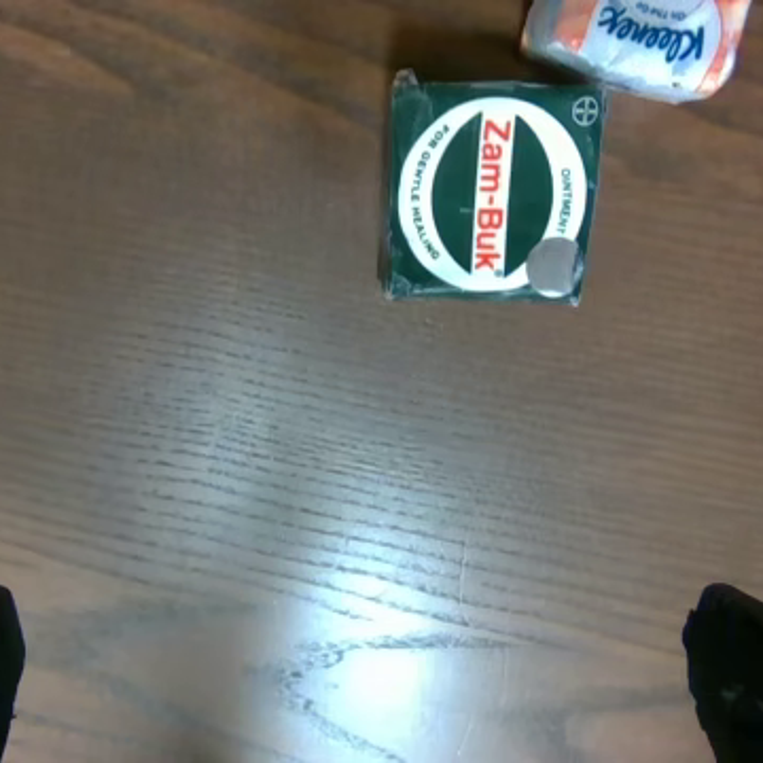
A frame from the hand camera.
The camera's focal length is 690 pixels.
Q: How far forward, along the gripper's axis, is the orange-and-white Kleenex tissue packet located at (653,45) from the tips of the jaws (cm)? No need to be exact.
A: About 14 cm, forward only.
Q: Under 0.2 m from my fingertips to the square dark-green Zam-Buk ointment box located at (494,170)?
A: Yes.
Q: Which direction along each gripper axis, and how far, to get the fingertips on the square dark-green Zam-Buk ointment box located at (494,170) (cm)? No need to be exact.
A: Move 4 cm to the right, 4 cm up and 14 cm forward.
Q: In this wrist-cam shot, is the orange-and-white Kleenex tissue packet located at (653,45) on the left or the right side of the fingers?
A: Going by the photo, right.
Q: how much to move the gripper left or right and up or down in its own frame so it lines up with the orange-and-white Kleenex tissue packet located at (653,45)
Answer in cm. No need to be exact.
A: To center the orange-and-white Kleenex tissue packet located at (653,45) on the tool axis, the gripper moves 8 cm to the right and 7 cm up.
